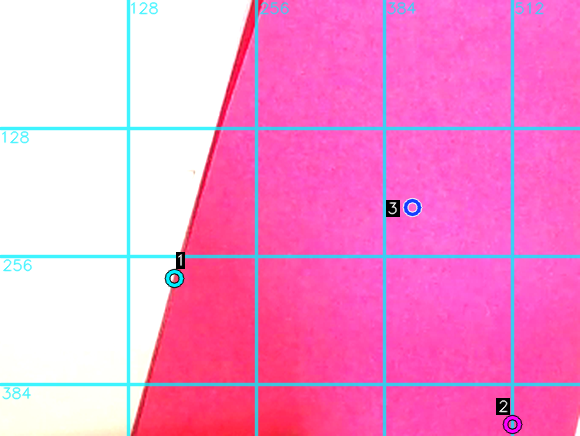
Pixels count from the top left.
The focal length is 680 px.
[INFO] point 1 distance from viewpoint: 8.2cm.
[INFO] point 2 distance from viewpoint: 12.3cm.
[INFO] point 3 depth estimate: 10.5cm.
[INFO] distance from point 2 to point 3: 4.9cm.
